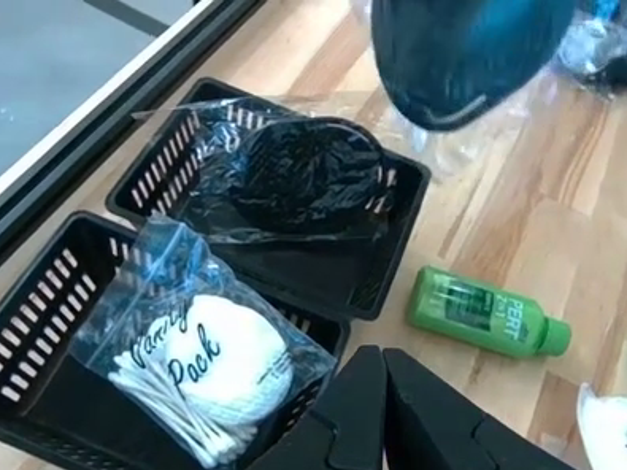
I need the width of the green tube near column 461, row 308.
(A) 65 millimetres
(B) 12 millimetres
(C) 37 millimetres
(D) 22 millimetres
(C) 37 millimetres
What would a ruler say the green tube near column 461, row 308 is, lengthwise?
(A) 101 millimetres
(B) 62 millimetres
(A) 101 millimetres
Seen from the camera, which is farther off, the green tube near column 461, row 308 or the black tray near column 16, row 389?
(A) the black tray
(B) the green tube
(B) the green tube
